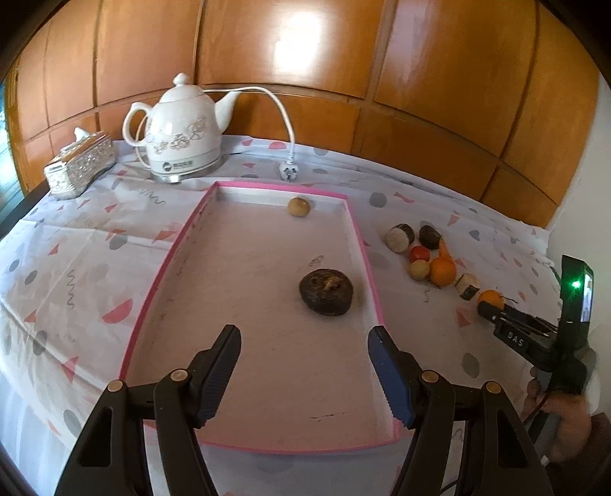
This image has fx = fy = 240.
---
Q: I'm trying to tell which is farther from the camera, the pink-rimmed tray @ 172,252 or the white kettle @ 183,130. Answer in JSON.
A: {"result": "white kettle"}
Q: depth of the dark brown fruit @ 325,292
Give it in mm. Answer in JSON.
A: {"result_mm": 196}
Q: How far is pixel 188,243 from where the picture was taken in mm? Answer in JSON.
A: {"result_mm": 232}
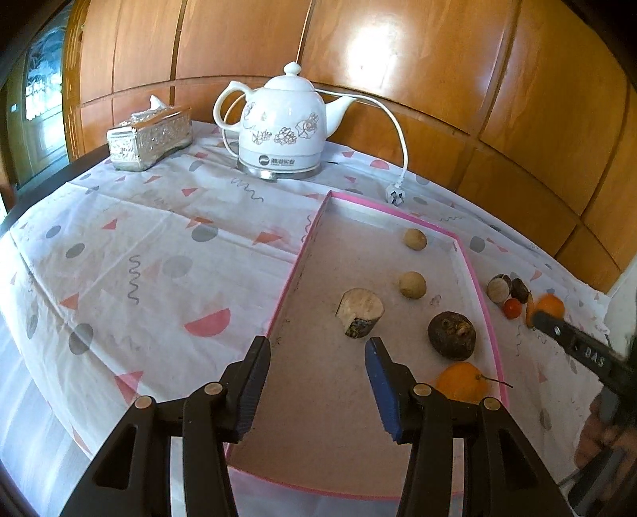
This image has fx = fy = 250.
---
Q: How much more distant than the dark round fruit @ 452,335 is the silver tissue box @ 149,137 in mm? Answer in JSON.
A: {"result_mm": 144}
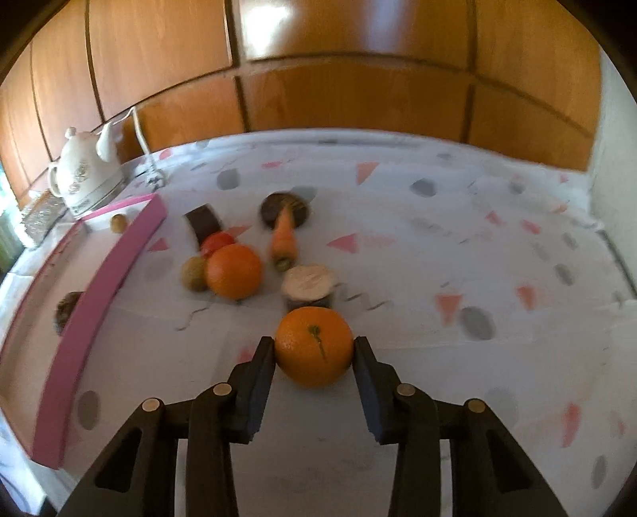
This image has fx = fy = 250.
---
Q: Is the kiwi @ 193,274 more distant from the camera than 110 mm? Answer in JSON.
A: {"result": true}
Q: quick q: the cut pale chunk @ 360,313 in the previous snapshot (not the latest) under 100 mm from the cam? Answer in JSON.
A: {"result": false}
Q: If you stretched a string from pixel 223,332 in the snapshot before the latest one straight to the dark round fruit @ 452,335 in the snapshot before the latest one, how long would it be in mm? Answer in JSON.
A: {"result_mm": 182}
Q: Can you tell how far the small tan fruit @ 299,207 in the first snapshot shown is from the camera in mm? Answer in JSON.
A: {"result_mm": 295}
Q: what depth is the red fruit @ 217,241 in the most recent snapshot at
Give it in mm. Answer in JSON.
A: {"result_mm": 179}
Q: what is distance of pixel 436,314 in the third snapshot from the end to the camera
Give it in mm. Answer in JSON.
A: {"result_mm": 234}
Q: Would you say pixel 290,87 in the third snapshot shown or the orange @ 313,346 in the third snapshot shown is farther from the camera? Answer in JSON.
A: {"result": "pixel 290,87 in the third snapshot shown"}
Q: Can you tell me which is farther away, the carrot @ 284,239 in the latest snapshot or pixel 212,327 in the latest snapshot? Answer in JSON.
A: {"result": "carrot @ 284,239 in the latest snapshot"}
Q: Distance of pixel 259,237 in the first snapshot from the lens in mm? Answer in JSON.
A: {"result_mm": 269}
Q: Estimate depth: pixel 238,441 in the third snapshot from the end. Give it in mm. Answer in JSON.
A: {"result_mm": 121}
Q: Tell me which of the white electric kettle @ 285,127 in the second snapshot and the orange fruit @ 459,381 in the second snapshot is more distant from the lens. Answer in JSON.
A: {"result": "white electric kettle"}
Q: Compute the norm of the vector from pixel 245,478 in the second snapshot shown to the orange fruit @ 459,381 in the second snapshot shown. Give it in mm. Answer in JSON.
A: {"result_mm": 154}
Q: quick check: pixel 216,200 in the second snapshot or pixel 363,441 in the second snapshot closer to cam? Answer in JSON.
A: {"result": "pixel 363,441 in the second snapshot"}
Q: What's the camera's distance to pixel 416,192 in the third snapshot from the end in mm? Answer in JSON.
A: {"result_mm": 446}
